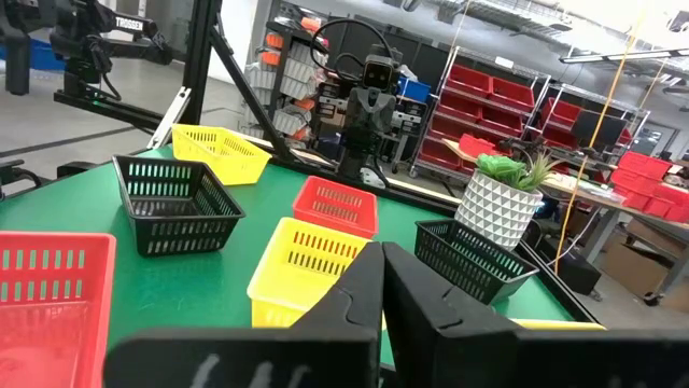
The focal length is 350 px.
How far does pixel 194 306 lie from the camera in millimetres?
301

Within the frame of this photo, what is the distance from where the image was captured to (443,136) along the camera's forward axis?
4030 mm

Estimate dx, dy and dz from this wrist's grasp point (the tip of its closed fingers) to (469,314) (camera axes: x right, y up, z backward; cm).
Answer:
(1.1, -0.2, 4.7)

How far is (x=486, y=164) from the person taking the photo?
0.637m

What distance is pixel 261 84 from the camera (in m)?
2.533

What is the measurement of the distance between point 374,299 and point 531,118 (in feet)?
13.689

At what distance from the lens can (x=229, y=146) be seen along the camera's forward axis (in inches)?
25.22

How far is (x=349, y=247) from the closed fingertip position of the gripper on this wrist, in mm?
288

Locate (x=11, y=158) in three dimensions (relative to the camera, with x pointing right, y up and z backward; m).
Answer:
(-1.940, 0.214, -2.002)

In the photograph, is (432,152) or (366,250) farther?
(432,152)

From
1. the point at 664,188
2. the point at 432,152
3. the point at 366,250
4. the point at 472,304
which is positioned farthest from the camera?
the point at 432,152

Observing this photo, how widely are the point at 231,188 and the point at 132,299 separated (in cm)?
28.1

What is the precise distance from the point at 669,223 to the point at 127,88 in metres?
5.002

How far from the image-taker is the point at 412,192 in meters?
0.783

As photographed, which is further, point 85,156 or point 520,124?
point 520,124

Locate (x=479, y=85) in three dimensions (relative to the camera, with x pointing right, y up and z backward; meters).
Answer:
(1.429, 1.189, -3.753)

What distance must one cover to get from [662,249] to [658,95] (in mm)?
2041

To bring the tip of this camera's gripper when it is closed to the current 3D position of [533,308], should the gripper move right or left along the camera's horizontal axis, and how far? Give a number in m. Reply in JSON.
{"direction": "right", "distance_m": 0.244}

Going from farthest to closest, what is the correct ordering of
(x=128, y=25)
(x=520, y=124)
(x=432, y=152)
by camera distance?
(x=432, y=152)
(x=520, y=124)
(x=128, y=25)

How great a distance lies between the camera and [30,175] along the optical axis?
15.75 inches

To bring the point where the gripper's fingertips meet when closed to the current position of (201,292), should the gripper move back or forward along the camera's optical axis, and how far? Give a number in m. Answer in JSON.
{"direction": "forward", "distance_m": 0.211}

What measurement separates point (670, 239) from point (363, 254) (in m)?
3.658

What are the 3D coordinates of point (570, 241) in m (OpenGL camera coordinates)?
(1.884, -0.387, -2.932)

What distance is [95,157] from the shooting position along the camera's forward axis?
2.323 meters

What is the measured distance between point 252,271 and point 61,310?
0.160 m

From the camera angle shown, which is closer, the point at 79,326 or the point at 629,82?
the point at 79,326

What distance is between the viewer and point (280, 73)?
248.3cm
